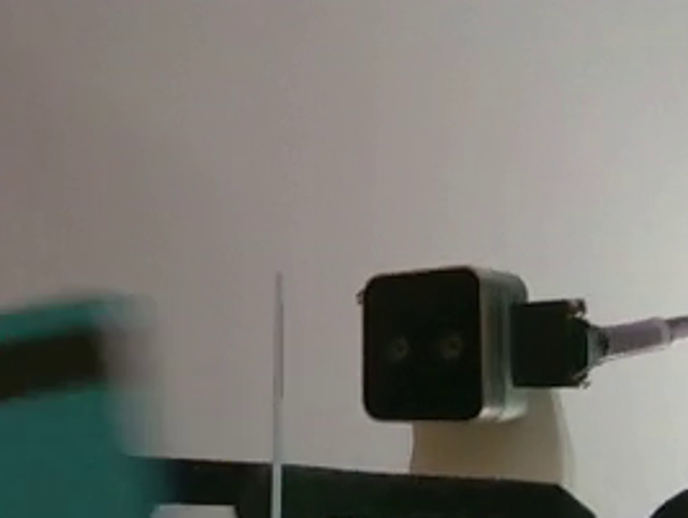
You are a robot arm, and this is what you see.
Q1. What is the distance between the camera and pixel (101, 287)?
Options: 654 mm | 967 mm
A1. 654 mm

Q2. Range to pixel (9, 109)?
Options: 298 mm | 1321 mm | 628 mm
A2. 628 mm

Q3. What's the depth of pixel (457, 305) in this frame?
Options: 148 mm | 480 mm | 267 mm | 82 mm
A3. 267 mm

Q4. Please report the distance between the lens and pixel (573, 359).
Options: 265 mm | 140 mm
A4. 265 mm

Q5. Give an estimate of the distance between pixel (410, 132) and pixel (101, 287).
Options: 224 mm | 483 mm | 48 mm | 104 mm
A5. 224 mm

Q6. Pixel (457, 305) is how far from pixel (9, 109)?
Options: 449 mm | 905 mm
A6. 449 mm

